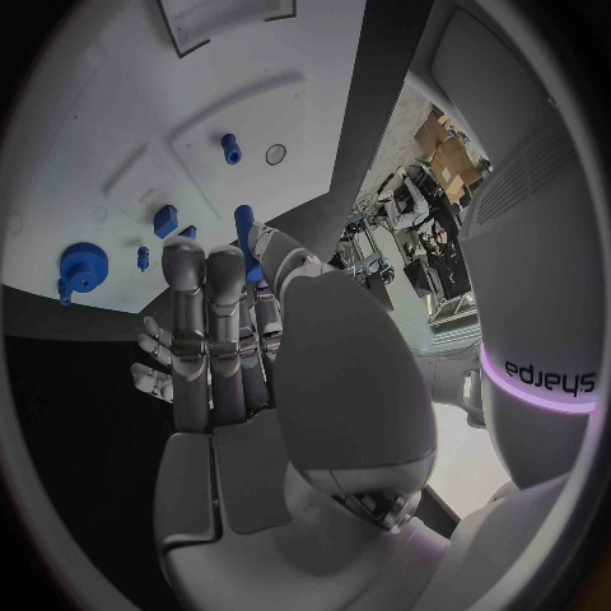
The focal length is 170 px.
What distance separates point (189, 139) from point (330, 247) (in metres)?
0.47

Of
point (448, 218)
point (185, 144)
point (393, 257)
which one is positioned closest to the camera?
point (185, 144)

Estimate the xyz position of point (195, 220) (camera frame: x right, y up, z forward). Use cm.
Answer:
(-12.0, 7.7, 16.4)

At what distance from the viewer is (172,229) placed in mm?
130

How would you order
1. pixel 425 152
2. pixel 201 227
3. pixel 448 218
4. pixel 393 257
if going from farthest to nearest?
pixel 393 257, pixel 448 218, pixel 425 152, pixel 201 227

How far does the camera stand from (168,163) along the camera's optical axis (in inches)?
3.78

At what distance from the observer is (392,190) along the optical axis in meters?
2.15

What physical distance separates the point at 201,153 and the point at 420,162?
282.0 cm

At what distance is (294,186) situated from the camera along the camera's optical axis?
209 millimetres

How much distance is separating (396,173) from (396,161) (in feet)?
0.74

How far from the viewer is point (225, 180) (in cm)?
14.4

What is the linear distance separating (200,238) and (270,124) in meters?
0.14

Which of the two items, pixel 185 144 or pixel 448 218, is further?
pixel 448 218

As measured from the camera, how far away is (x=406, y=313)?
126.87 inches

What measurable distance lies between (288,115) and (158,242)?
0.577 ft

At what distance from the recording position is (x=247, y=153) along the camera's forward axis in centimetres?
13.1

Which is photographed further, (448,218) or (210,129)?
(448,218)

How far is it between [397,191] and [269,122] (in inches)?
115.61

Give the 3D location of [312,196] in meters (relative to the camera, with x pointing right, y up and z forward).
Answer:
(0.018, 0.138, 0.251)

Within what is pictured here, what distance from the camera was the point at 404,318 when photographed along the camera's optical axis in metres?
3.27

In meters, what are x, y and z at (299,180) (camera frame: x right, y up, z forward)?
(-0.002, 0.132, 0.203)

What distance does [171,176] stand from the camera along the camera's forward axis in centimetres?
10.6

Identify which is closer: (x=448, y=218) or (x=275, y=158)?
(x=275, y=158)
